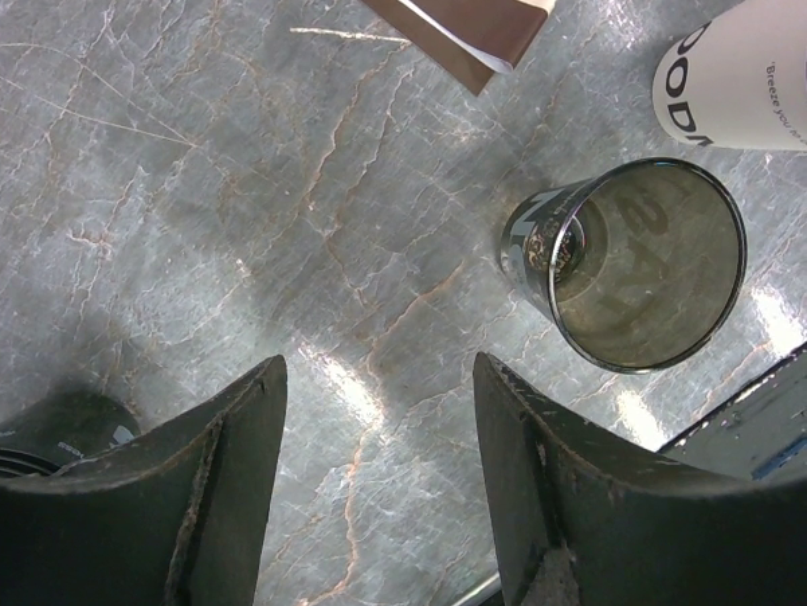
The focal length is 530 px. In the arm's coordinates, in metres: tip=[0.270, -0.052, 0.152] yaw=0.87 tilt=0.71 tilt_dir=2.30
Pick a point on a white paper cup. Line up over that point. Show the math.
White paper cup: pixel (731, 83)
Where the gripper would land: (351, 287)
Offset right in the picture ≈ 0.170 m
Offset up in the picture ≈ 0.098 m
Picture right, in the arm's axes = (cos(yaw), sin(yaw)) = (cos(0.87), sin(0.87)) = (0.645, 0.764)
Picture up, in the arm's axes = (-sin(yaw), cos(yaw)) = (-0.764, 0.645)
Move = offset right × picture right + offset up × picture up = 0.170 × (0.645, 0.764) + 0.098 × (-0.764, 0.645) = (0.035, 0.193) m
Goal = tip + move = (0.270, -0.052) + (0.035, 0.193) = (0.305, 0.141) m
Distance to move = √(0.035² + 0.193²) = 0.196 m
Lined up already (within 0.02 m)? 0.196 ≥ 0.02, so no
